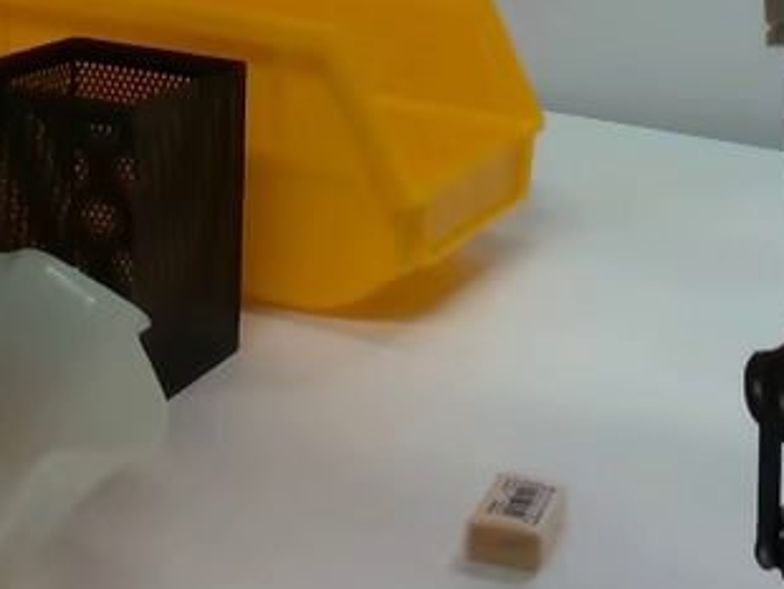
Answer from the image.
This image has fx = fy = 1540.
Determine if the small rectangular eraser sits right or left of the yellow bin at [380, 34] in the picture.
right
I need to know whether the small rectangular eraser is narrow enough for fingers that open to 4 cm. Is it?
yes
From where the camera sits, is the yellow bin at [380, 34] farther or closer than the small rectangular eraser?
farther
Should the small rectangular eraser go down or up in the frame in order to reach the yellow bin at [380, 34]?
up
